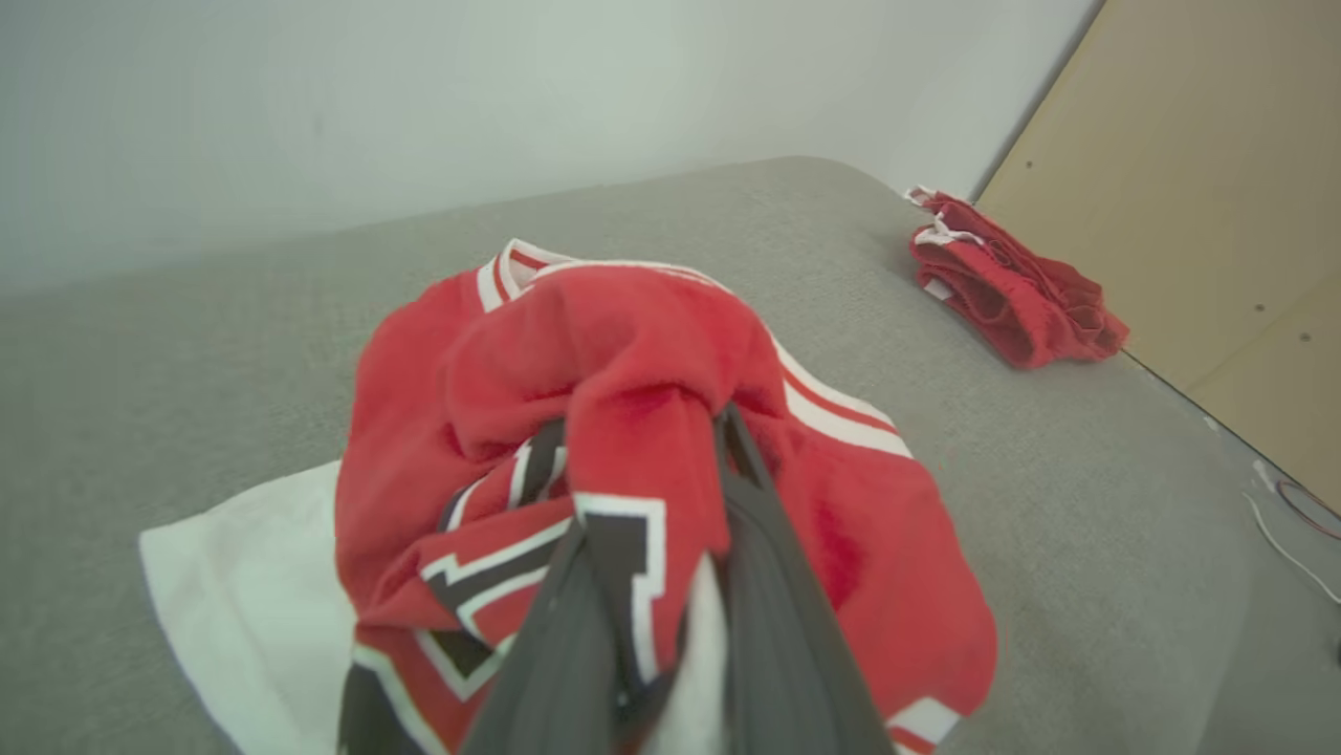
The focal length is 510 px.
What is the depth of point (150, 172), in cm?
33.0
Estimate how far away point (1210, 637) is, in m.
0.253
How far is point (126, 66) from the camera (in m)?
0.290
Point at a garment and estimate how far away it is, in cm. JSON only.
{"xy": [1017, 292], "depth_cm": 32.6}
